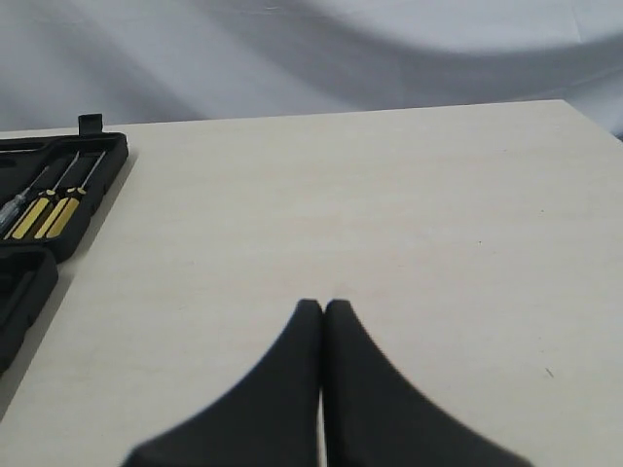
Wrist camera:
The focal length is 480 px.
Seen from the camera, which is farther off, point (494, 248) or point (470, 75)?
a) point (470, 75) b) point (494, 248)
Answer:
a
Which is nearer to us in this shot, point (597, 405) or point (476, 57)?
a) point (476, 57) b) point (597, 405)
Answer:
b
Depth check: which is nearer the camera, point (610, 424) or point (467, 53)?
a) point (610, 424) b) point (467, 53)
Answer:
a
